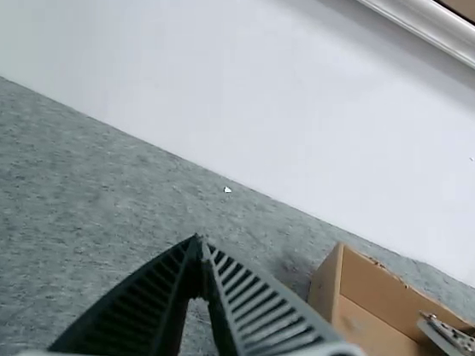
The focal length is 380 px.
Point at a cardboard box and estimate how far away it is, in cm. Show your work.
Location: (366, 301)
Edge pixels: (315, 272), (441, 353)
Apparent span = sqrt((441 - 315)**2 + (353 - 272)**2) = 150 px
Actual span ~ 14.8 cm
Depth = focal length * actual span / apparent span = 380 * 14.8 / 150 = 37.5 cm
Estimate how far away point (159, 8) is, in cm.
39.8
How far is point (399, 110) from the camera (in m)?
0.444
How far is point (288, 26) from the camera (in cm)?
40.3
